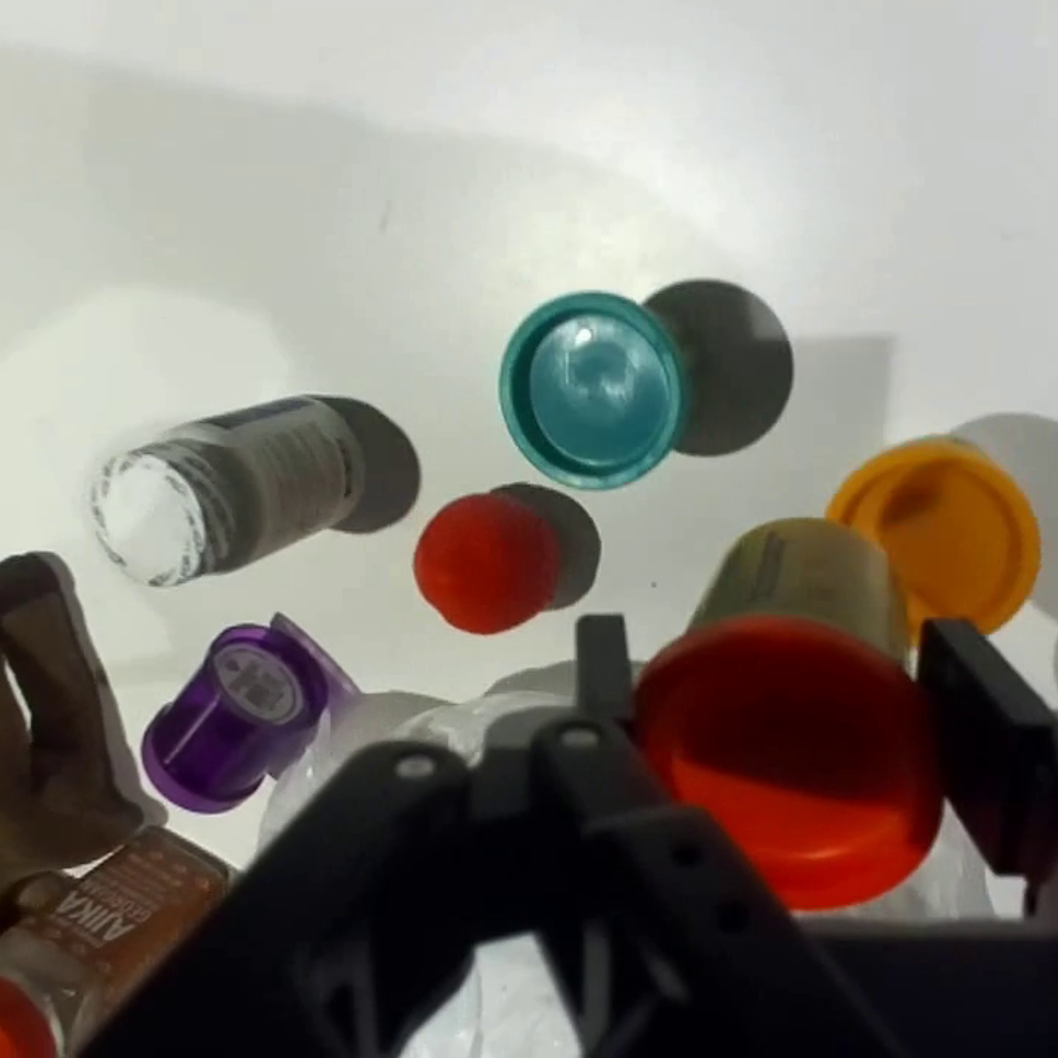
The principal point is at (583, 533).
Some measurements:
Q: Where is the red-orange lid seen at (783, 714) located with respect to the camera? Answer as x, y, z in centimeters, with axes x right, y down, z forward.
A: 2.8, 2.5, 15.1
Q: Where is the teal-lidded cup located with respect to the camera? Answer as x, y, z in centimeters, with axes x right, y down, z forward.
A: 0.3, -4.4, 28.1
